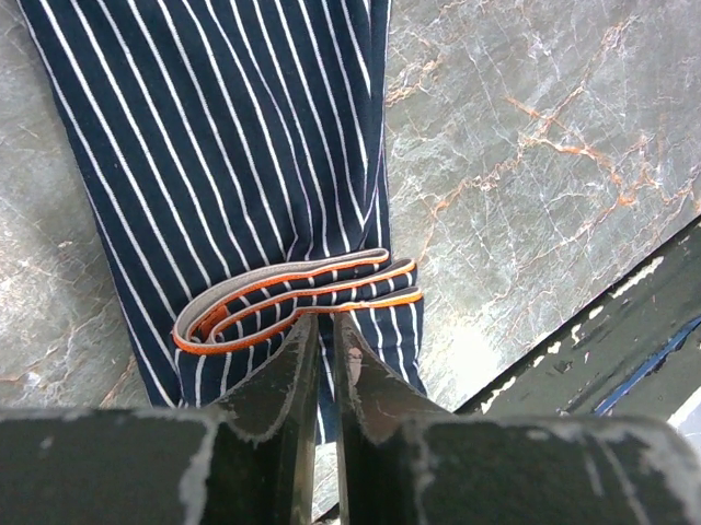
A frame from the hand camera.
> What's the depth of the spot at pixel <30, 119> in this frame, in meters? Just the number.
0.117
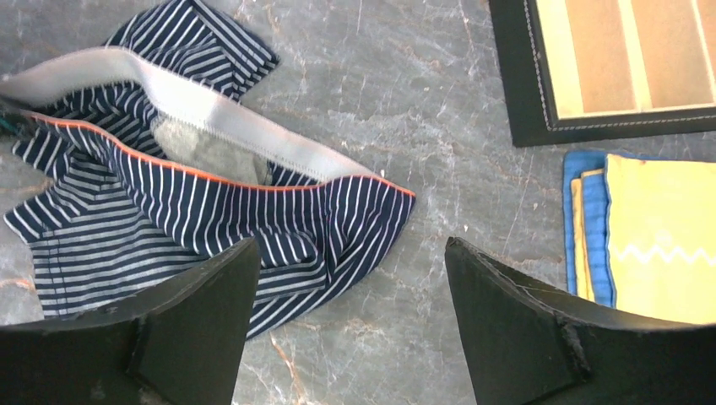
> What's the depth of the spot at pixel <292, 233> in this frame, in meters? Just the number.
0.237
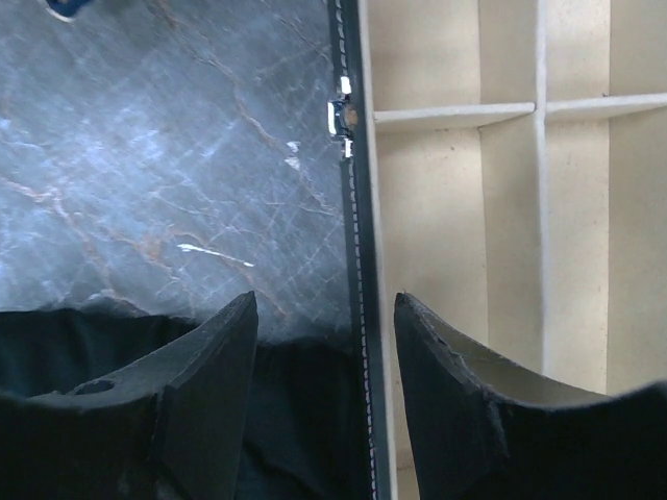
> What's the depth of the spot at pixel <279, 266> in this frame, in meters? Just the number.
0.203
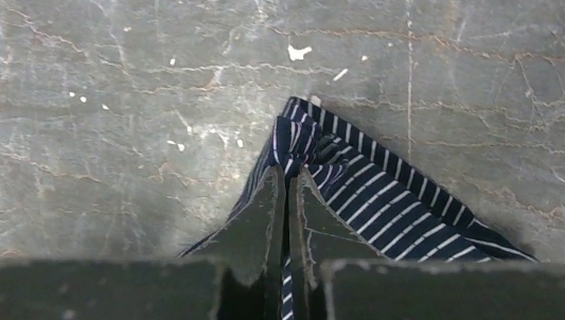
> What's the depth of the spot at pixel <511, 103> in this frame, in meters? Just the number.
0.193
